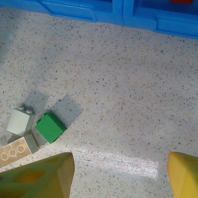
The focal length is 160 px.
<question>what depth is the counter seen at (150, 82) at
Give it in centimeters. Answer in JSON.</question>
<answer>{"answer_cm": 25.1}</answer>
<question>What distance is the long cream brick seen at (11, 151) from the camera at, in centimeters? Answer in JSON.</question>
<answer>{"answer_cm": 25.8}</answer>
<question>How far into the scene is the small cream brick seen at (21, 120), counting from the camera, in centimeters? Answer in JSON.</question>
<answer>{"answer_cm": 26.1}</answer>
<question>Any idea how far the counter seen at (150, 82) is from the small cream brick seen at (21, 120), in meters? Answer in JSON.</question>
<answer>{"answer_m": 0.218}</answer>
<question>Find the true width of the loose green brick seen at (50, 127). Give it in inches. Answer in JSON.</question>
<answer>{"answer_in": 1.6}</answer>
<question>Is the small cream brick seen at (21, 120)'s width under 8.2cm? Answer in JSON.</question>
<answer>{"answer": true}</answer>
